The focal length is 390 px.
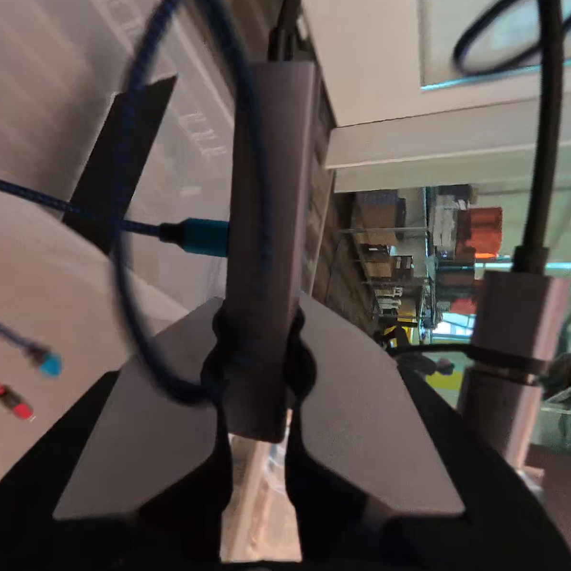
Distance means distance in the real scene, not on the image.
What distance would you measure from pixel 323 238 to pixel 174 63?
3.23 metres

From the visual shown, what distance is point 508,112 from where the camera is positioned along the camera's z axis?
3100 millimetres

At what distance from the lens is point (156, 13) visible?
95mm

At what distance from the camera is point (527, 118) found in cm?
303.4

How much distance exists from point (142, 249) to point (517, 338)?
1.337 ft

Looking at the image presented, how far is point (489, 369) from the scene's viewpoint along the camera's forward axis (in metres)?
0.10

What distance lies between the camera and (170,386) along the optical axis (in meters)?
0.08

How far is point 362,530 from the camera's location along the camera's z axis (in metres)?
0.06

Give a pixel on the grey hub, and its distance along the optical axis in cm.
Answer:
(269, 242), 10.8 cm

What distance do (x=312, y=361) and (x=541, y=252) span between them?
0.07 m

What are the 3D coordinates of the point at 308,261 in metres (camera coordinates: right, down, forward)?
(0.172, -0.169, 3.201)

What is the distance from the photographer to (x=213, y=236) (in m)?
0.12

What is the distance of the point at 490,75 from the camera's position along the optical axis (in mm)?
2869

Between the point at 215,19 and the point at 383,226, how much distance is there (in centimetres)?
384.9

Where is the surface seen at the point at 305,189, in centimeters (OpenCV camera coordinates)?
(0.4, -2.5, 10.6)

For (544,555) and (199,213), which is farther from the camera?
(199,213)

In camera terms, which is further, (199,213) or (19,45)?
(199,213)
